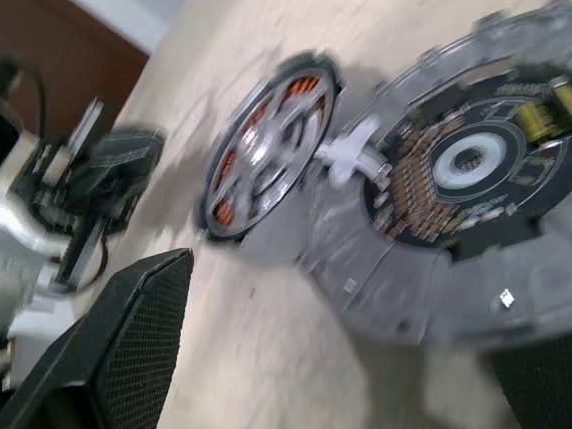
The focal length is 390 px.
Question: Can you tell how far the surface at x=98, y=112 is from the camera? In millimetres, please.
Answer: 256 millimetres.

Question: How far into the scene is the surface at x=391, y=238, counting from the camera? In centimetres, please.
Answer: 10.1 centimetres.

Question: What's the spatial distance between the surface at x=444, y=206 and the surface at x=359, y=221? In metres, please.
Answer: 0.023 metres.

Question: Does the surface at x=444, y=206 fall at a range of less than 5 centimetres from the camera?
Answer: No.

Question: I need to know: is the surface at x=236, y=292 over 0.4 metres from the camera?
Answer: No.

